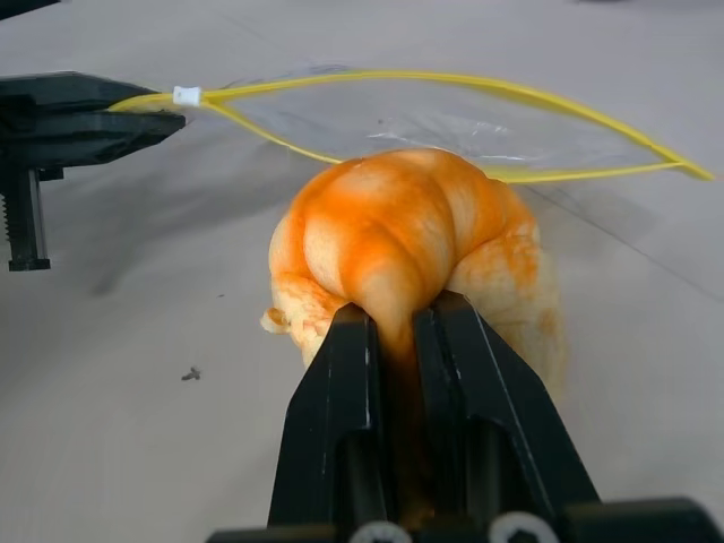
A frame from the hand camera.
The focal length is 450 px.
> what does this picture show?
a black gripper is pinching an orange and cream bread-like item next to an open clear zip bag with a yellow rim.
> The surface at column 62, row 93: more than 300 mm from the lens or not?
no
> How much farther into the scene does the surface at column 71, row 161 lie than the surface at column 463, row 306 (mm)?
by 113 mm
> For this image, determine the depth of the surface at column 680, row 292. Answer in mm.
Depth: 209 mm.
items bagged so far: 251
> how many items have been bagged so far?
251 items
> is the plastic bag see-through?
yes, the bag is clear.
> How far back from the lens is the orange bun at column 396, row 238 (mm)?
84 mm.
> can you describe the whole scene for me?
a pair of black gripper jaws holds a puffy, bread-like item with an orange top over a plain greyish surface. behind it, another black gripper on the left holds the end of a clear plastic bag with a yellow zip edge and a white slider. there's also a small dark speck of debris on the surface.
